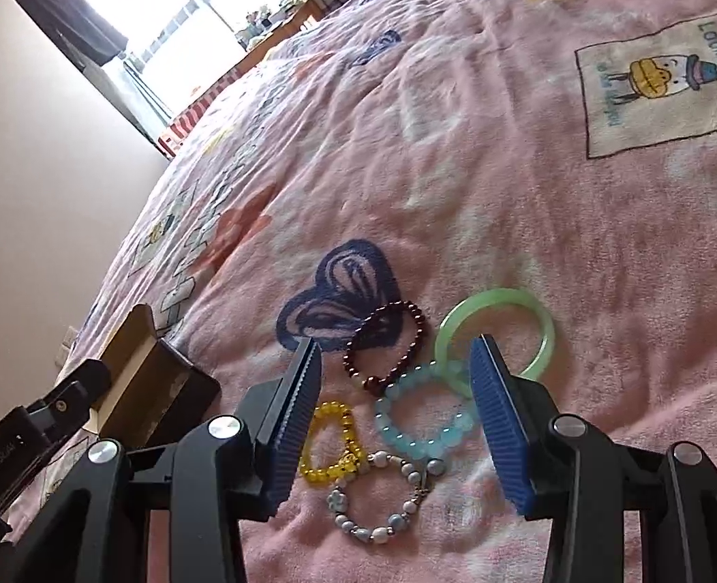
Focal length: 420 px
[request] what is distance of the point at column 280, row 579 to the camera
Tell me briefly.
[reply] The camera sees the point at column 280, row 579 at a depth of 226 mm.
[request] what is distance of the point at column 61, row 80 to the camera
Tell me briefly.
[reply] The camera sees the point at column 61, row 80 at a depth of 1576 mm.
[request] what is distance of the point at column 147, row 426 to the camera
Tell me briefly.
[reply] The camera sees the point at column 147, row 426 at a depth of 411 mm.
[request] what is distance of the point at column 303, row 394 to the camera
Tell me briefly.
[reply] The camera sees the point at column 303, row 394 at a depth of 100 mm.
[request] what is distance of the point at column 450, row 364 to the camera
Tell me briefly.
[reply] The camera sees the point at column 450, row 364 at a depth of 256 mm.
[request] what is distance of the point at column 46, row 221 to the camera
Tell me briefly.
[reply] The camera sees the point at column 46, row 221 at a depth of 1468 mm.
